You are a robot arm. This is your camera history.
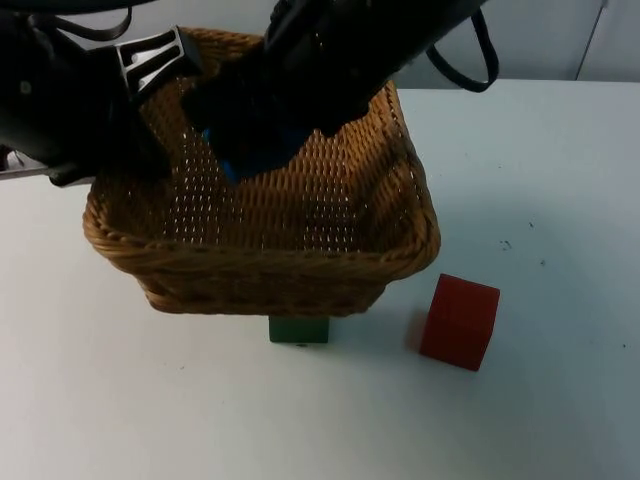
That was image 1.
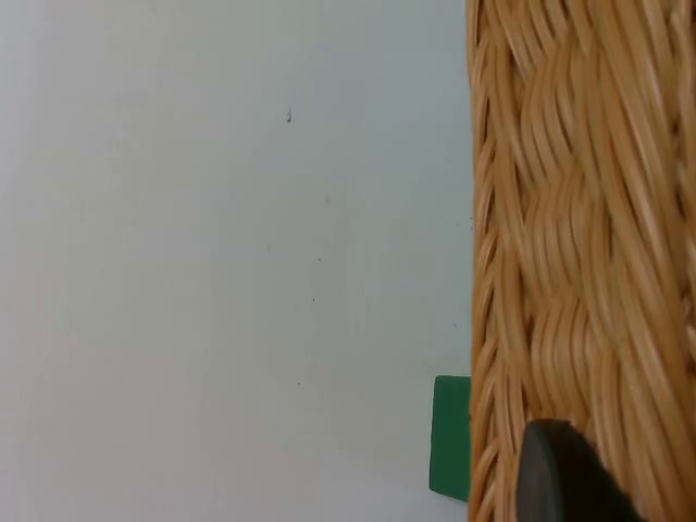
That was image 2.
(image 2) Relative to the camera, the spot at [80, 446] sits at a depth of 230 millimetres.
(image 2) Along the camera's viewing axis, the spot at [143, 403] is 240 millimetres out.
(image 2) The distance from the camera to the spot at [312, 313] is 283 millimetres.
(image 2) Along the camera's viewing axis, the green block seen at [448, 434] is 271 millimetres out.
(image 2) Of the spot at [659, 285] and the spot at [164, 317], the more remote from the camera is the spot at [164, 317].
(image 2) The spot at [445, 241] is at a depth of 323 millimetres.
